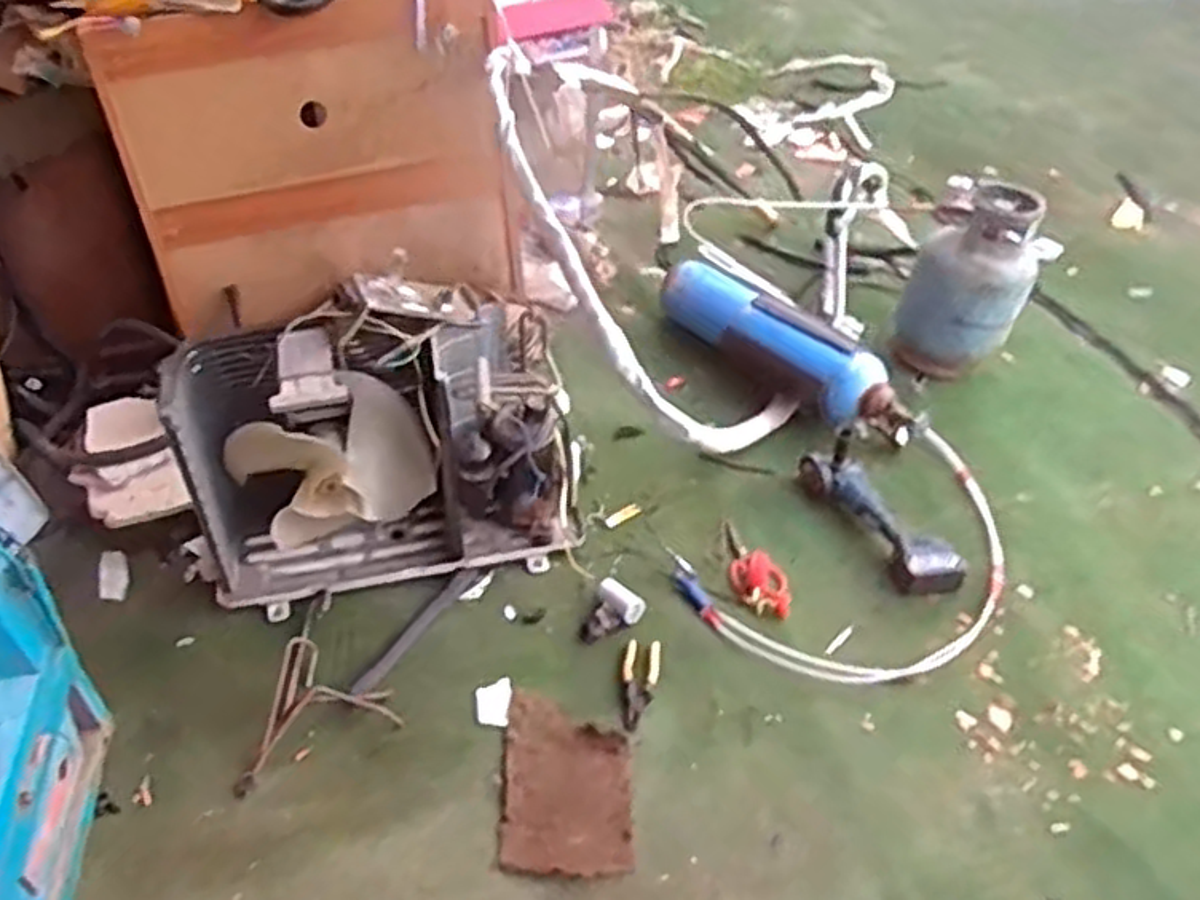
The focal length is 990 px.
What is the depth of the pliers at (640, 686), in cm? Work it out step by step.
Opposite edges: (639, 642), (631, 733)
Real size parallel to the image plane: about 17.0 cm
Apparent size = sqrt((639 - 631)^2 + (733 - 642)^2) = 91 px
Depth = focal length * real size / apparent size = 990 * 17.0 / 91 = 184.9 cm
